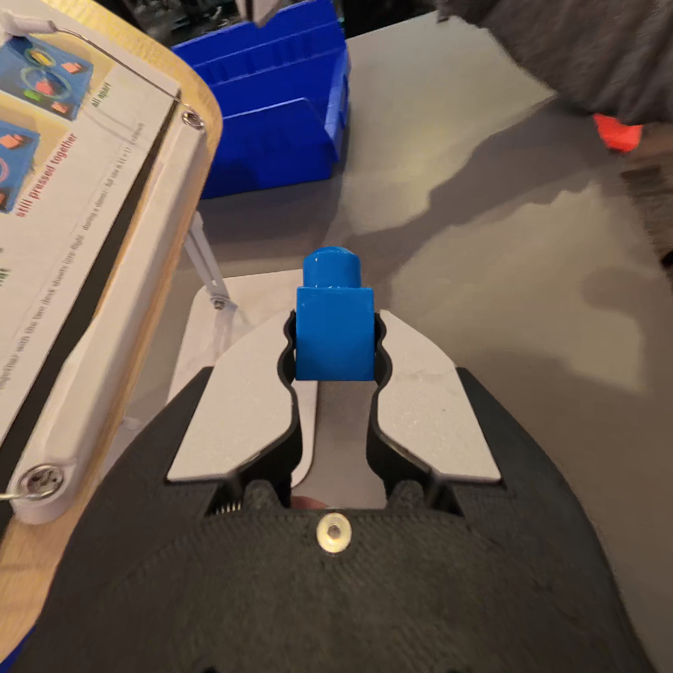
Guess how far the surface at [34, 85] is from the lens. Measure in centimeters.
Maybe 14.4cm.

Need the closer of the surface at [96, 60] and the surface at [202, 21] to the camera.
That would be the surface at [96, 60].

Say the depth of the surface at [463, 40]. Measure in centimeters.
42.1cm.

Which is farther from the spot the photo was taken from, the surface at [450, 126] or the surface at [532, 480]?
That's the surface at [450, 126].

